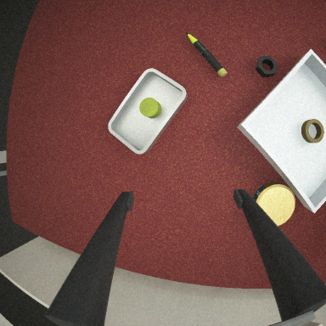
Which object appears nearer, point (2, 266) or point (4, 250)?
point (2, 266)

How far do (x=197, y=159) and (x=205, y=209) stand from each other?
0.10 meters

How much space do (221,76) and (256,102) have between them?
0.272ft

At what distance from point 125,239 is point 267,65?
489 mm

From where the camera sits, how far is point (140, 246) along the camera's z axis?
40.4 cm

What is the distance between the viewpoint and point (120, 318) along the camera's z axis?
36.5 centimetres

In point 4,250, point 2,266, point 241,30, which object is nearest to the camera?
point 241,30

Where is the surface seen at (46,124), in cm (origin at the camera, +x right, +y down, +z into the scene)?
(-31.7, -10.4, 43.7)

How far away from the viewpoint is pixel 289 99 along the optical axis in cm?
29.8

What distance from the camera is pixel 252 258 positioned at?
0.35 meters

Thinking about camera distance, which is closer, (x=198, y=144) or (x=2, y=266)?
(x=198, y=144)

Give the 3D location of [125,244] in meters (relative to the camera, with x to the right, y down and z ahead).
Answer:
(-0.089, 0.194, 0.412)

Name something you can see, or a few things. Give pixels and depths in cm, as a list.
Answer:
- marker (208,56): 31.4 cm
- tray (139,124): 37.2 cm
- nut (269,63): 29.3 cm
- cap (150,108): 33.7 cm
- can (276,201): 29.4 cm

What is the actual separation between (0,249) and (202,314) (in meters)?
2.60

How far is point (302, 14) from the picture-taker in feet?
0.85

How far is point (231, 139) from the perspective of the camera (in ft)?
1.10

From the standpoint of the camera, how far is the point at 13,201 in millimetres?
512

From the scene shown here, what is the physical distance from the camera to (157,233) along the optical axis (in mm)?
390
